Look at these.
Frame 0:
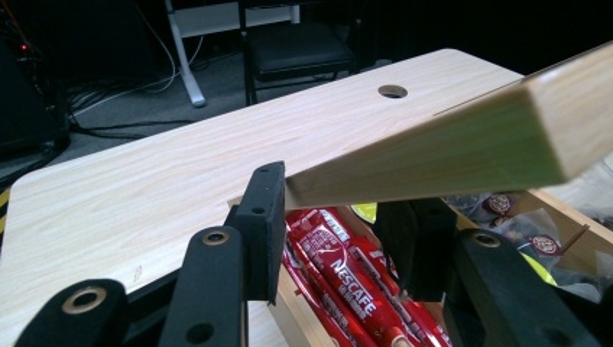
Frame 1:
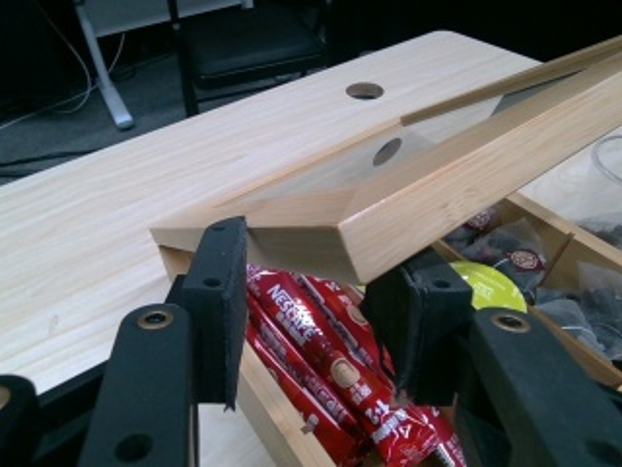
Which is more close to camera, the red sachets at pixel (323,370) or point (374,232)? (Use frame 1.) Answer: Looks like point (374,232).
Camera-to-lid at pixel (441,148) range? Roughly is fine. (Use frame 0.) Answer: Close to 5 cm.
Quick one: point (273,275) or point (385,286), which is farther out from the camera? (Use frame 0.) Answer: Point (385,286), I'd say.
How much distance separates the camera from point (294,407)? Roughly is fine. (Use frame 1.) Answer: That's 21 cm.
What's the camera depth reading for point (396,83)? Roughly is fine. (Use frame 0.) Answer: It's 56 cm away.
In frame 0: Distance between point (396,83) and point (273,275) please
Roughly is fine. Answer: About 55 cm, straight-line.
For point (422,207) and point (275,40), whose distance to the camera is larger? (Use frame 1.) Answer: Point (275,40) is further away.
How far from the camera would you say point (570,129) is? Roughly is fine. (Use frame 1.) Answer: The camera is 10 cm from point (570,129).
